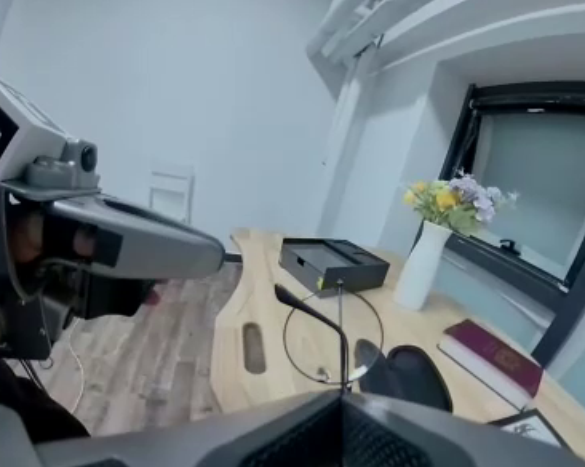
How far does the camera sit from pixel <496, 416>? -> roughly 0.23 metres
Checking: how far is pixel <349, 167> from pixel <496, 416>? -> roughly 1.83 metres
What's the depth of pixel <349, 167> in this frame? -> roughly 1.86 metres
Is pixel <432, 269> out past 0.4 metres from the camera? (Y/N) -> Y
